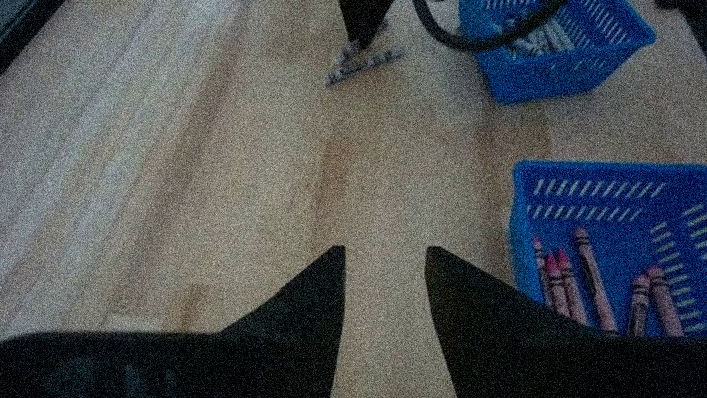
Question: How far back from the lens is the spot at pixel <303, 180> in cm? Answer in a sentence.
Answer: Along the camera's viewing axis, the spot at pixel <303, 180> is 29.3 cm out.

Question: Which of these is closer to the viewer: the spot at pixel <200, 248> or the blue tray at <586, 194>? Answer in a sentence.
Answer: Measured from the camera, the closer of the spot at pixel <200, 248> and the blue tray at <586, 194> is the blue tray at <586, 194>.

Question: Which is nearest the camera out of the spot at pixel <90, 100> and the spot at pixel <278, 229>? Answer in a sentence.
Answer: From the camera's viewpoint, the closer of the spot at pixel <90, 100> and the spot at pixel <278, 229> is the spot at pixel <278, 229>.

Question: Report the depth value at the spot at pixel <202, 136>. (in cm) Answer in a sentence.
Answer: Judging by eye, the spot at pixel <202, 136> is 32.7 cm from the camera.

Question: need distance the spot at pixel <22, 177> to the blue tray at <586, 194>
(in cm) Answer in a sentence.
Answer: The direct distance between the spot at pixel <22, 177> and the blue tray at <586, 194> works out to 45.9 cm.

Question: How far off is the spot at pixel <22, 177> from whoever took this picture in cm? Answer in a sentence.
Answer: Looking through the camera, the spot at pixel <22, 177> is about 32.1 cm away.

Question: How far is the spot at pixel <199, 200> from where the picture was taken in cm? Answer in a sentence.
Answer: In this image, the depth of the spot at pixel <199, 200> is roughly 29.2 cm.

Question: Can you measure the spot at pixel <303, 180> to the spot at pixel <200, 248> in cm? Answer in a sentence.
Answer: The distance of the spot at pixel <303, 180> from the spot at pixel <200, 248> is about 9.4 cm.

